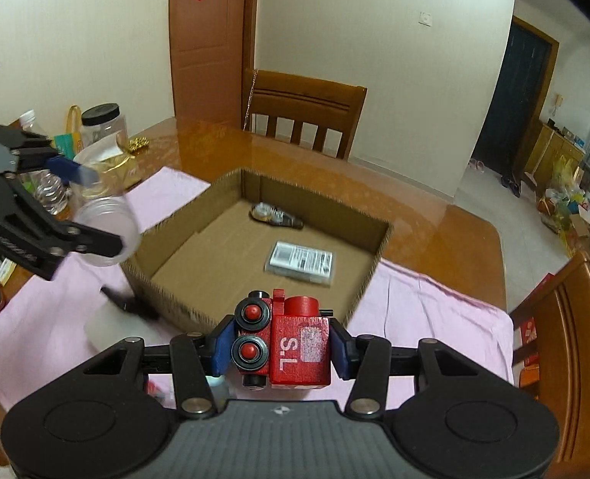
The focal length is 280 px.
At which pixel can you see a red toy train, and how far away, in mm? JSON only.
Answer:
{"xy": [288, 348], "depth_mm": 117}

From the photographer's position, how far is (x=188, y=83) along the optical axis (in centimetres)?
155.2

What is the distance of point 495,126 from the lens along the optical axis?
2742mm

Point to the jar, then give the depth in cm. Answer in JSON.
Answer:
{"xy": [107, 215], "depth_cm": 15.9}

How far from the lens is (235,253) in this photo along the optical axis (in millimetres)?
383

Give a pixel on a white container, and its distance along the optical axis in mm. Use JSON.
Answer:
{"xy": [115, 331], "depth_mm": 251}

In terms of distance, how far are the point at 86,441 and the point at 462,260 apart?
1.754 feet

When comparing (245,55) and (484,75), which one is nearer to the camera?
(484,75)

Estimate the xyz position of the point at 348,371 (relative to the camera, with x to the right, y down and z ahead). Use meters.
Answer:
(0.020, 0.048, 0.095)

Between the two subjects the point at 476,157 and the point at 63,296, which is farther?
the point at 476,157

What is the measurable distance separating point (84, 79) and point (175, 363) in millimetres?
1443

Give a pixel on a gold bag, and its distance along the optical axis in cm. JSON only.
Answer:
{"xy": [115, 162], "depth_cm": 45.8}

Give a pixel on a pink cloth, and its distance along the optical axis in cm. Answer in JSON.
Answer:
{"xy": [425, 312], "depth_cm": 35.6}

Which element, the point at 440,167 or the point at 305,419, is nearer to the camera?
the point at 305,419

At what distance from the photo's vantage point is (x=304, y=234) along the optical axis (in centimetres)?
43.0

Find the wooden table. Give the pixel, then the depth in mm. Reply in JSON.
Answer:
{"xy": [425, 200], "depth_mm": 566}

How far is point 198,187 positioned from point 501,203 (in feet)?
9.181

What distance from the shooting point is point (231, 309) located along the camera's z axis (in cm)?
32.1

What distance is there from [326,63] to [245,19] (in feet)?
2.394

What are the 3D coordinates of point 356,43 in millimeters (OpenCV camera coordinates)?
(435, -1361, 1601)

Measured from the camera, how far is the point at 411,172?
6.696ft

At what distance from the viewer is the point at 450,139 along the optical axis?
172.9 cm

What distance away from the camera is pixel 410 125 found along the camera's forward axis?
5.946 feet
